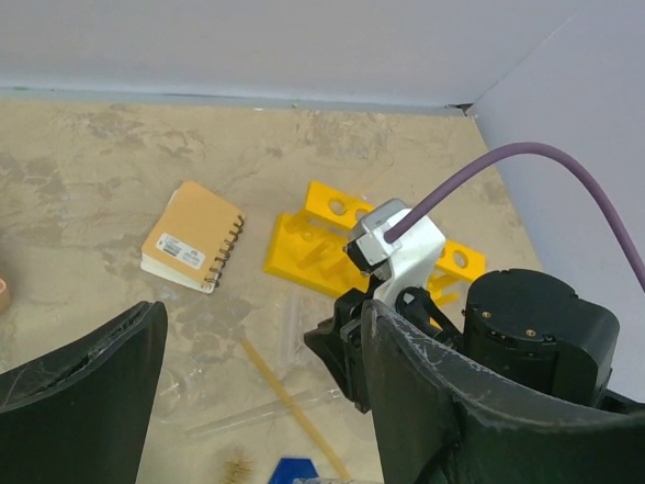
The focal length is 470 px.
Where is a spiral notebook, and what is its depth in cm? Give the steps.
Location: (188, 246)
Edges: (158, 221), (231, 252)
Size in pixels = √((231 - 158)² + (252 - 221)²) = 79 px
True size ≈ 8.4 cm
Distance = focal length × true size / size in pixels = 470 × 8.4 / 79 = 50.0 cm
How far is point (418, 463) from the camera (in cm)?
8.7
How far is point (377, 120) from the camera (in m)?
0.720
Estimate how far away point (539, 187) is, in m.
0.743
